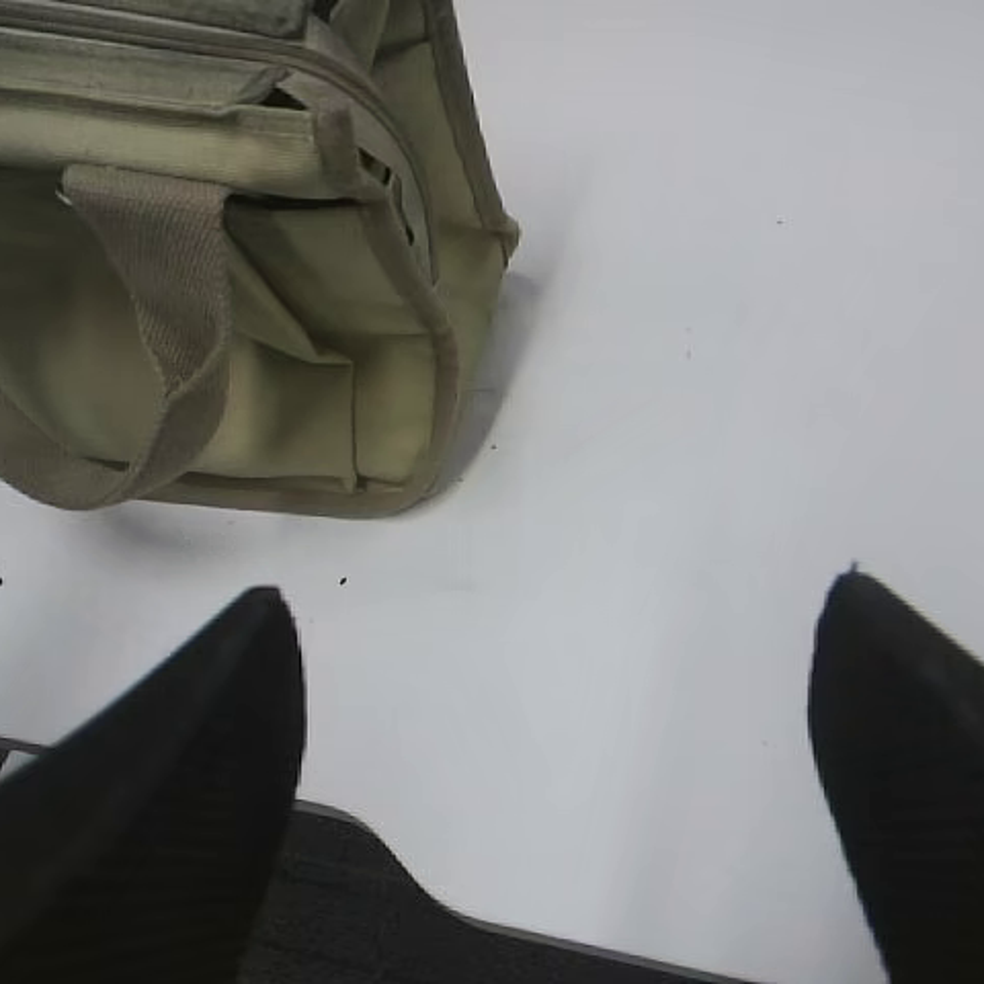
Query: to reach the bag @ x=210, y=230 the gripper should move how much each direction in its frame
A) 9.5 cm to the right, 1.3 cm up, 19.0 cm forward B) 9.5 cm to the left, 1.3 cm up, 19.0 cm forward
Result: B)
